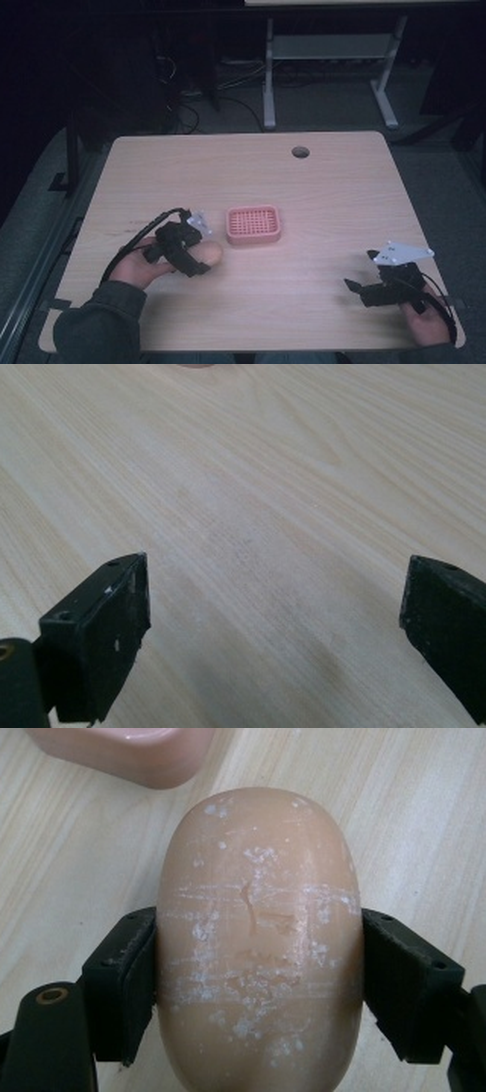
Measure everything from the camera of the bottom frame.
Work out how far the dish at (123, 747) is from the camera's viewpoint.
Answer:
Roughly 4.9 inches
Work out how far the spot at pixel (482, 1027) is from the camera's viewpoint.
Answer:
Roughly 2.4 inches
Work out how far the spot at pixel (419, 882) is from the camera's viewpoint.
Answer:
Roughly 5.9 inches
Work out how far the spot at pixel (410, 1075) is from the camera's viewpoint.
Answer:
Roughly 5.6 inches
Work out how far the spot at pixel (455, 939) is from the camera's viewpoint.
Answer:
Roughly 5.8 inches
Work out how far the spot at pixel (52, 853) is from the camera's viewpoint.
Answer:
Roughly 5.7 inches
